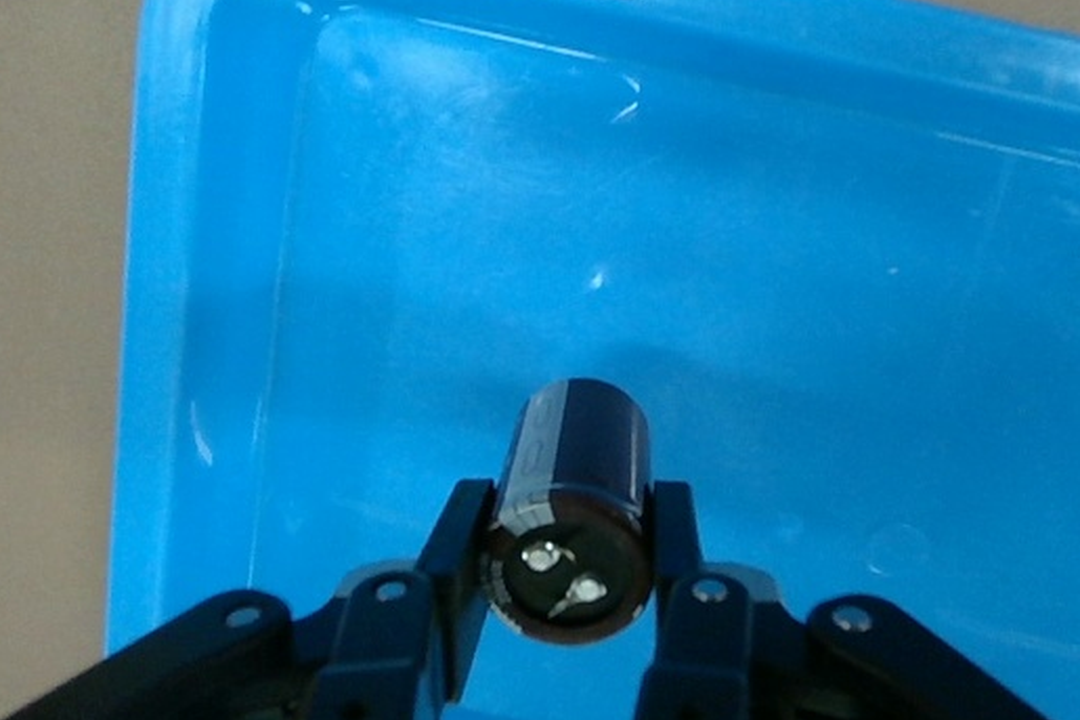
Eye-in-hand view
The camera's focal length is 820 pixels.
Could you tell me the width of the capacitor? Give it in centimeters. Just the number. 2.6
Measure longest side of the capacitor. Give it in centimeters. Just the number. 5.1
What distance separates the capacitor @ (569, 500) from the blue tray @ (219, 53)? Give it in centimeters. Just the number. 11.7
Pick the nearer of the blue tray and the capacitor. capacitor
